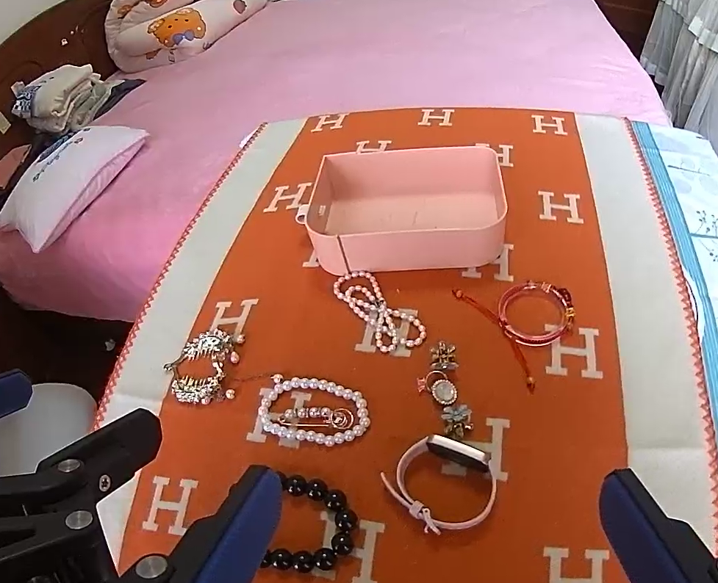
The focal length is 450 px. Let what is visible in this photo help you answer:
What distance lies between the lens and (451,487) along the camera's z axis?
0.896ft

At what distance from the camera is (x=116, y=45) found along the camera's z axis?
1597 mm

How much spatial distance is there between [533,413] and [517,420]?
1.3cm

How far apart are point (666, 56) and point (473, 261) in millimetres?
2147

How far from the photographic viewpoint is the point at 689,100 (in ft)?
4.37

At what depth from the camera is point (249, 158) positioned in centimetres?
60.0

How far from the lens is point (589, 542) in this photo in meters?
0.23

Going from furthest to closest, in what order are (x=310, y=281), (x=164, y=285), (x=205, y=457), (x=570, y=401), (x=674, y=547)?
1. (x=164, y=285)
2. (x=310, y=281)
3. (x=205, y=457)
4. (x=570, y=401)
5. (x=674, y=547)

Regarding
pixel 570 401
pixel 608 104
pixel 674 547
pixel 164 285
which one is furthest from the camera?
pixel 608 104

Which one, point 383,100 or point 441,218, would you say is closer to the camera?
point 441,218

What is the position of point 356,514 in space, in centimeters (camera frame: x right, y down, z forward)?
(-0.5, 14.6, 27.4)

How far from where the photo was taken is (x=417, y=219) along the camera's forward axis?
441mm

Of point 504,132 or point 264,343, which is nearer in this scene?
point 264,343

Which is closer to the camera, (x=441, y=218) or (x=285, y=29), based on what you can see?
(x=441, y=218)

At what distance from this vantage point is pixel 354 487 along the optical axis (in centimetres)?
28.7

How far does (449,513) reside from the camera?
0.26 meters

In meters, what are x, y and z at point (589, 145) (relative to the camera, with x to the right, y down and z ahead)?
(0.274, -0.190, 0.488)

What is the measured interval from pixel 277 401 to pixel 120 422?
0.719 ft

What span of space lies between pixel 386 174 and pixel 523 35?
1007mm

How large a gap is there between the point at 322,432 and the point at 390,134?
402 mm

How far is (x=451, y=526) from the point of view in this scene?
0.814ft

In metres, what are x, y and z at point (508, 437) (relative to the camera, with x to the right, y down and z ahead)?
(0.101, 0.100, 0.286)

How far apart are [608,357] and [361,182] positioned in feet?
1.00
